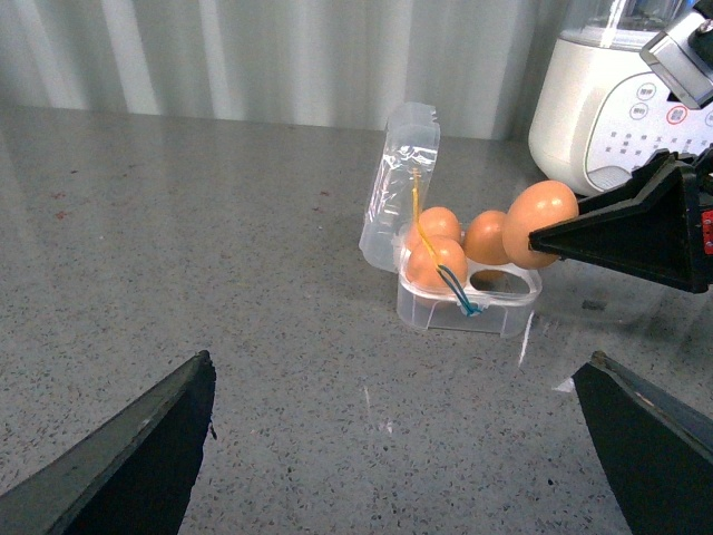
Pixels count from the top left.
Input: The smooth orange-brown egg at (421, 272) sideways from the fingers: how far?
Output: Just about 0.036 meters to the right.
Input: Still short of the smooth orange-brown egg at (421, 272) after the jaws advance 0.1 meters straight ahead?
Output: yes
